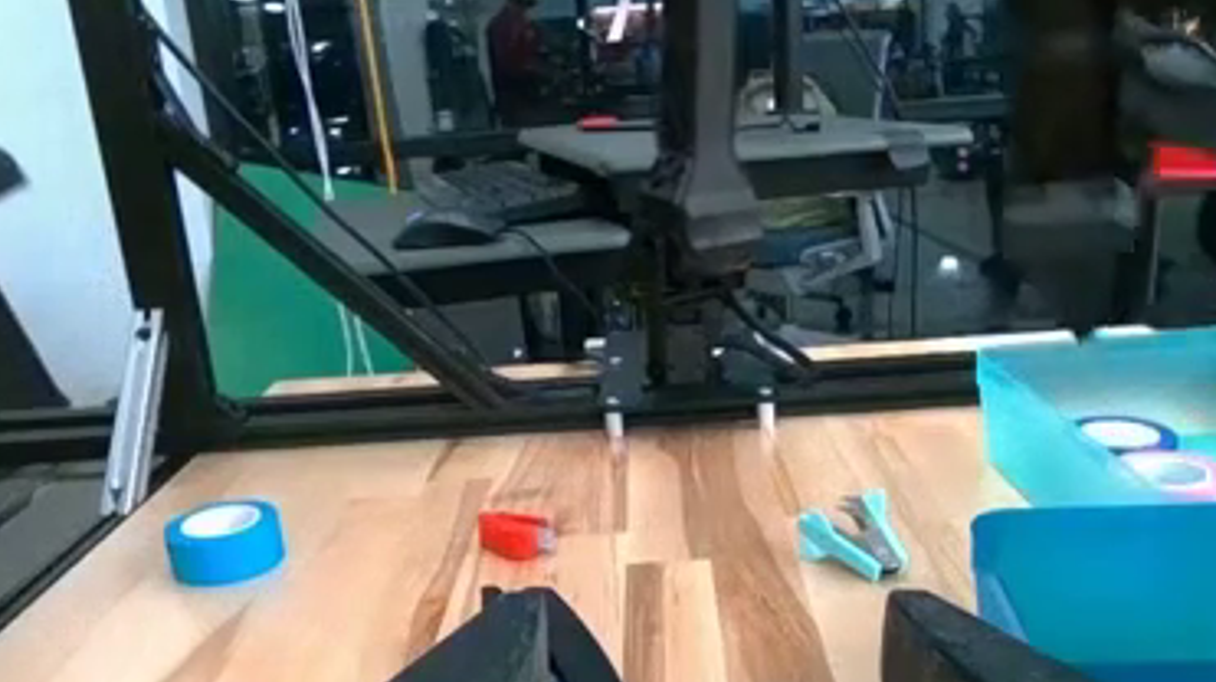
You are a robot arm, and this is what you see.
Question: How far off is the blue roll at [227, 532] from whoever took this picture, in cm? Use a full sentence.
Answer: From the lens, the blue roll at [227, 532] is about 56.2 cm away.

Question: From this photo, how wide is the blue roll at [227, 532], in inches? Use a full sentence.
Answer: A gripper closing on the blue roll at [227, 532] needs an opening of about 2.3 in.

